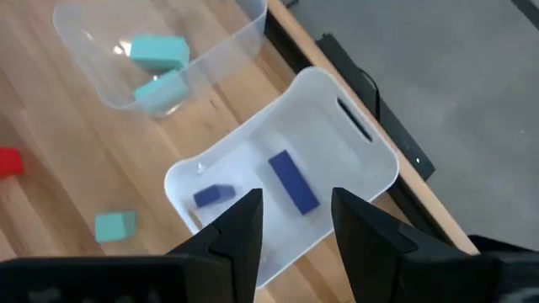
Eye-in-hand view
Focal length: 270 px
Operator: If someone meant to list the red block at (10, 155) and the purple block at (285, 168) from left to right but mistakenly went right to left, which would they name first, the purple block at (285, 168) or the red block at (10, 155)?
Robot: the purple block
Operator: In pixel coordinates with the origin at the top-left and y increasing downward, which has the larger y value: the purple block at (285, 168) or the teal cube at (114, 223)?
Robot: the teal cube
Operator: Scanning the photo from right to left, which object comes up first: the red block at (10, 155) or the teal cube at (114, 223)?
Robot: the teal cube
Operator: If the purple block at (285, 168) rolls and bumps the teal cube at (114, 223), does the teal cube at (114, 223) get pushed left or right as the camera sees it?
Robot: left
